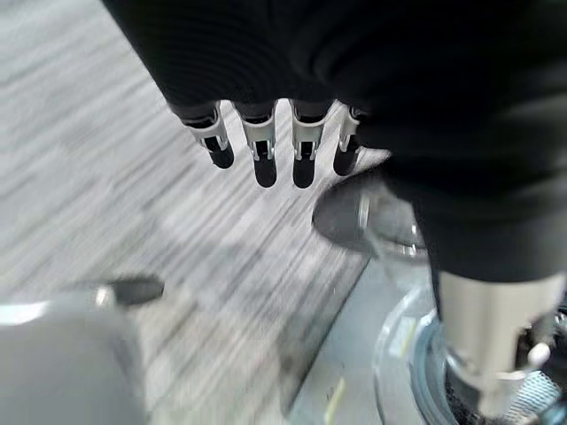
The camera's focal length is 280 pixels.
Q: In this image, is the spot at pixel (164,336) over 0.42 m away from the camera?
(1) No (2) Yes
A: (2)
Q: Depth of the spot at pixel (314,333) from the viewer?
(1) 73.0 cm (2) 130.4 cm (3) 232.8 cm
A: (1)
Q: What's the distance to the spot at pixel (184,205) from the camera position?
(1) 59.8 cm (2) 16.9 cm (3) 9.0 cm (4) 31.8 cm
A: (1)
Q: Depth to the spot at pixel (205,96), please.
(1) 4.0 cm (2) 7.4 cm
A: (2)
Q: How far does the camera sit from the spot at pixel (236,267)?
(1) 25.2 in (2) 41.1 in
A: (1)
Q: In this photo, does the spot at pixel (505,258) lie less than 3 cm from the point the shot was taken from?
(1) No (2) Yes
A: (1)
